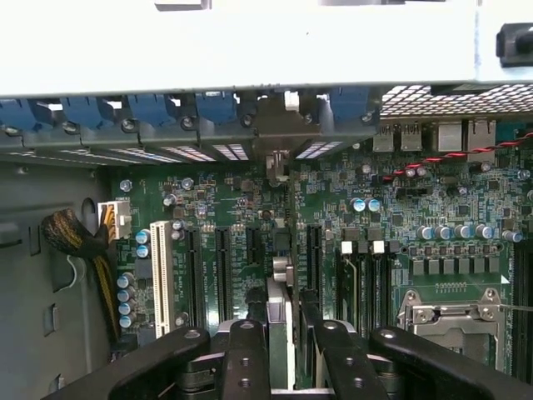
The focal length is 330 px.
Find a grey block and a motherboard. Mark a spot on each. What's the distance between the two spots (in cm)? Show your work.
Grey block: pixel (143, 264), depth ≈ 21.9 cm
Motherboard: pixel (411, 250), depth ≈ 22.3 cm
Offset in the image plane ≈ 18.2 cm
Depth offset = 22.3 − 21.9 = 0.4 cm
Straight-line distance = √(offset in the image plane² + depth offset²) = √(18.2² + 0.4²) = 18.2 cm
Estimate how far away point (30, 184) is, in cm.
15.3
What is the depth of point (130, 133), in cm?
11.1
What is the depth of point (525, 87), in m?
0.134
